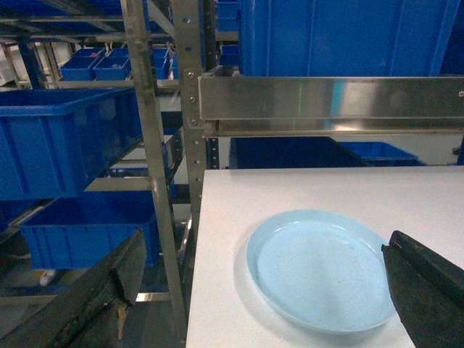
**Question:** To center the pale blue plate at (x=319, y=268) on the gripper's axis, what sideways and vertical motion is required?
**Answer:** The move is 9.2 centimeters to the right and 20.2 centimeters down.

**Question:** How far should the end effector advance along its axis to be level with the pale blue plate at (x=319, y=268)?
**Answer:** That'd be 17.5 centimeters.

